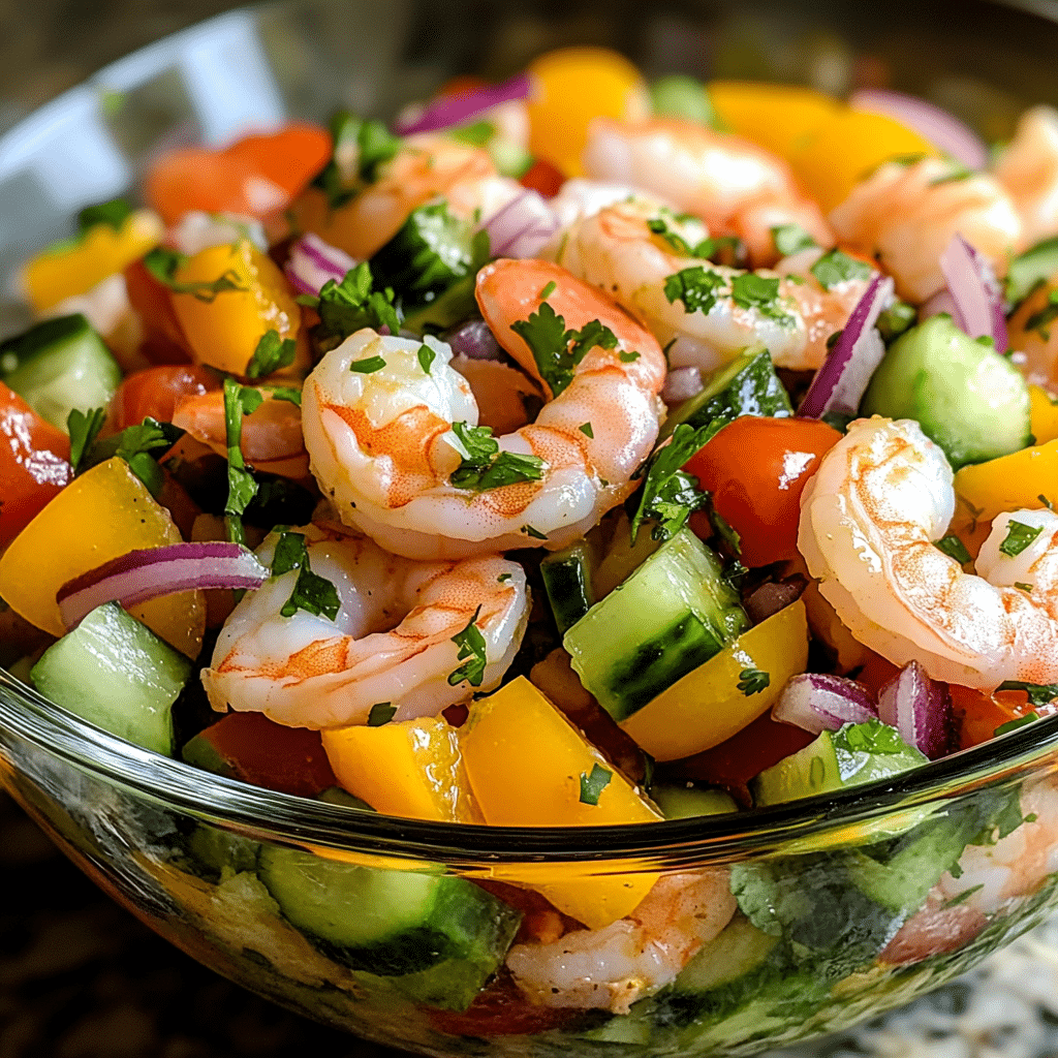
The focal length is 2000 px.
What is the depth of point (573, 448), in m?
0.26
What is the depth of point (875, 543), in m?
0.25
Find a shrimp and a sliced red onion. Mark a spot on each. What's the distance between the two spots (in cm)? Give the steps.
Shrimp: pixel (423, 446), depth ≈ 25.3 cm
Sliced red onion: pixel (159, 577), depth ≈ 26.4 cm
Offset across the image ≈ 3.9 cm
Depth offset = 26.4 - 25.3 = 1.1 cm
Distance = √(offset across the image² + depth offset²) = √(3.9² + 1.1²) = 4.1 cm
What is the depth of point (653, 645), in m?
0.25
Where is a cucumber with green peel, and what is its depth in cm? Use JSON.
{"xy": [394, 922], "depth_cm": 23.9}
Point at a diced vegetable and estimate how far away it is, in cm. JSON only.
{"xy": [724, 690], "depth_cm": 25.4}
